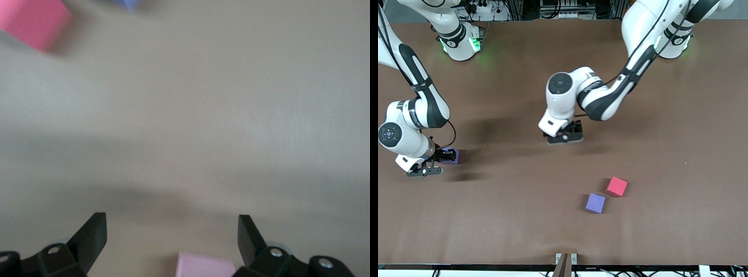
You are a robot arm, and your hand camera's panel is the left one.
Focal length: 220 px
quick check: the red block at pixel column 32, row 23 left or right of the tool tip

left

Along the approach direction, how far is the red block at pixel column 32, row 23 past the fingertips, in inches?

3.0 inches

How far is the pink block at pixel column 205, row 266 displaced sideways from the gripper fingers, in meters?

right: 0.031 meters

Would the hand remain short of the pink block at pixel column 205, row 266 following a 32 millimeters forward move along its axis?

yep

